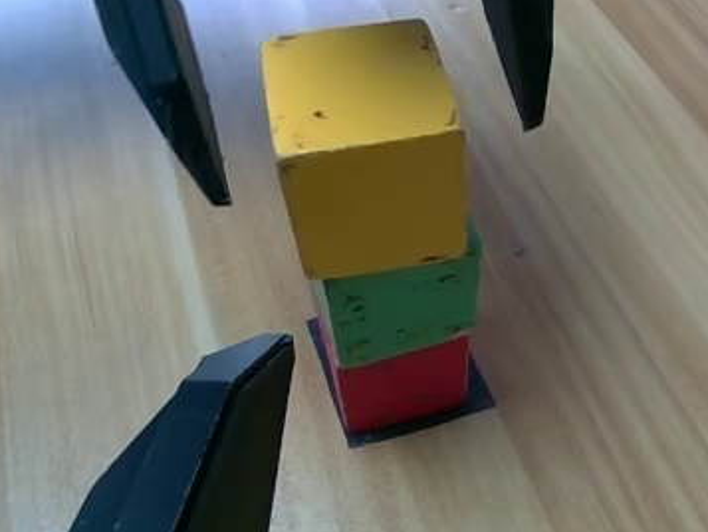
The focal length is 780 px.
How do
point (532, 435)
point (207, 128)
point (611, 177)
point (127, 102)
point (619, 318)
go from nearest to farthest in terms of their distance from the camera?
point (207, 128) → point (532, 435) → point (619, 318) → point (611, 177) → point (127, 102)

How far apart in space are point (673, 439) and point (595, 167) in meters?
0.125

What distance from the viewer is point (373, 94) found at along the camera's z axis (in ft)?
0.558

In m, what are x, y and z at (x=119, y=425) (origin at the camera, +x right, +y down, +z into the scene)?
(-0.074, 0.051, 0.256)

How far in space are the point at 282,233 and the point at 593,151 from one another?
133mm

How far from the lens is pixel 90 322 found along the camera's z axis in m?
0.284

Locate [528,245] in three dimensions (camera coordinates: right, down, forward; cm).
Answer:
(6.6, -0.8, 29.3)

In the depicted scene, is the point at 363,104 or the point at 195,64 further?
the point at 195,64

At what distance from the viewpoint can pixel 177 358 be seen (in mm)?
272

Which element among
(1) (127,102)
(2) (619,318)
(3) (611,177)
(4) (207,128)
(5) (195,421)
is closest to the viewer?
(5) (195,421)

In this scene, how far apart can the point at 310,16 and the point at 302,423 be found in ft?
0.748

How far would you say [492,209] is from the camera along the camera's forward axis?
306 millimetres

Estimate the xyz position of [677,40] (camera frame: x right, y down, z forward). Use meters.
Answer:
(0.155, -0.109, 0.369)

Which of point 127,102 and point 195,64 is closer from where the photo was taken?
point 195,64

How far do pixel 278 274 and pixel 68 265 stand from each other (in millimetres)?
78

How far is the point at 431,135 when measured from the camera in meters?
0.160

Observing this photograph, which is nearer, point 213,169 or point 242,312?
point 213,169

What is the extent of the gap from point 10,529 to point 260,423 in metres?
0.161

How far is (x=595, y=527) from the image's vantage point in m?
0.219

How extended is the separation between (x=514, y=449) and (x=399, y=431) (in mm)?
37

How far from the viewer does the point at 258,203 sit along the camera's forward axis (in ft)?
1.042

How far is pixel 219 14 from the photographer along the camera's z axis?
0.406m

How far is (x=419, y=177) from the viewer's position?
16.7 cm
